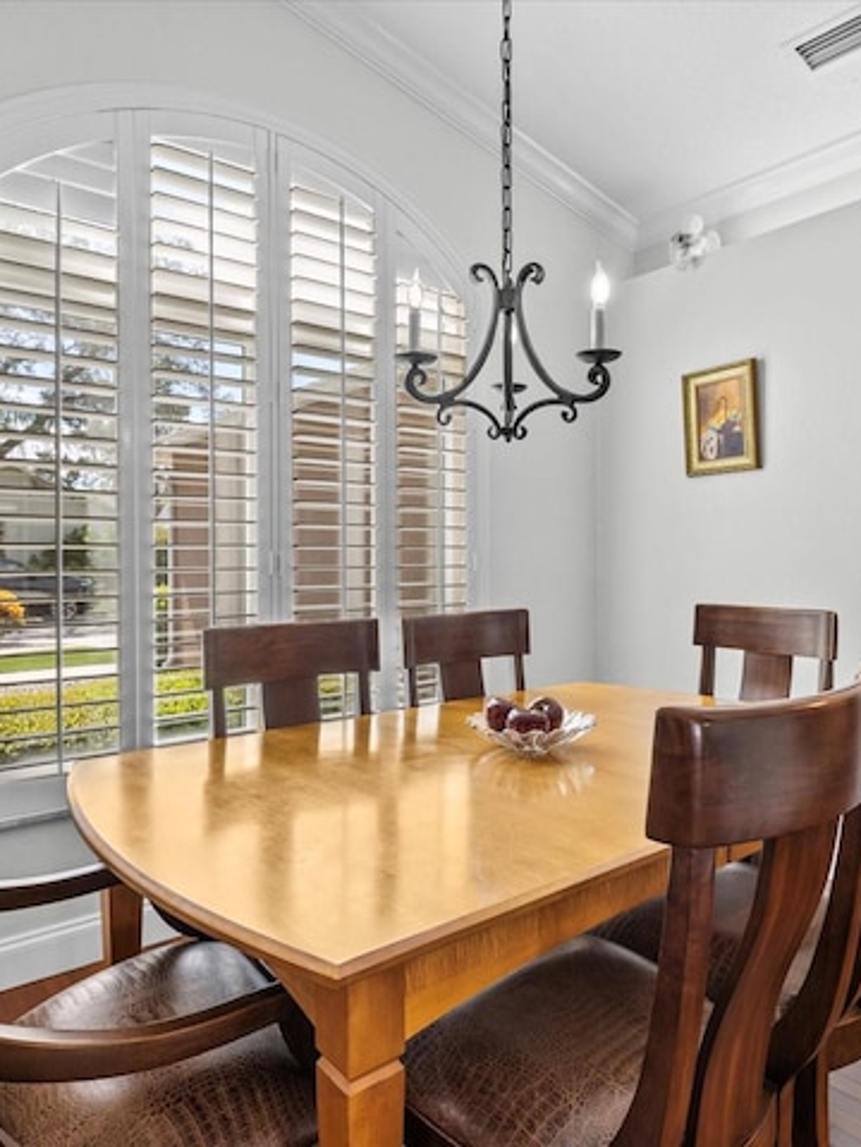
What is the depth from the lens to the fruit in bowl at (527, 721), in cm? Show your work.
Edges: (505, 721), (556, 724)
True size across the line of sight ≈ 10.5 cm
Size in the image = √((556 - 505)² + (724 - 721)²) = 51 px
Focal length ≈ 830 px
Depth = focal length × true size / size in the image = 830 × 10.5 / 51 = 170.9 cm
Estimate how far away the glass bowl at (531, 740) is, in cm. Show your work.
Edges: (467, 723), (596, 721)
True size across the line of sight ≈ 26.5 cm
Size in the image = √((596 - 467)² + (723 - 721)²) = 129 px
Depth = focal length × true size / size in the image = 830 × 26.5 / 129 = 170.5 cm
